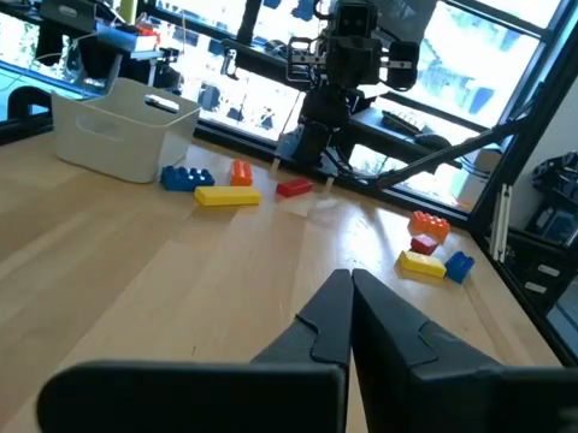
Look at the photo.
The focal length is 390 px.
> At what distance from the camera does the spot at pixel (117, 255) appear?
37.0cm
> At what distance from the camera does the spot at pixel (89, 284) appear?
32.6cm
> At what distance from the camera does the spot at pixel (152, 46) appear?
214.3cm
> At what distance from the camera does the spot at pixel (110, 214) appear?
42.7cm
